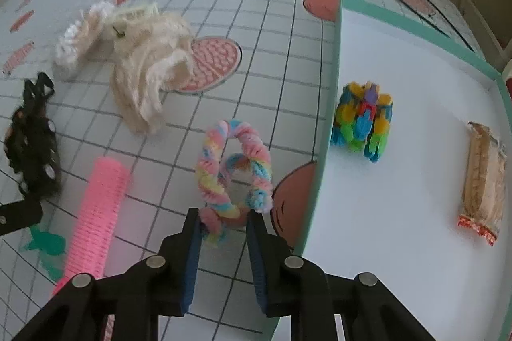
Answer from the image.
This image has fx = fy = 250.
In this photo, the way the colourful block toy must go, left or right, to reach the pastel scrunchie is left.
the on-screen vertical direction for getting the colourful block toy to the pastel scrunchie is down
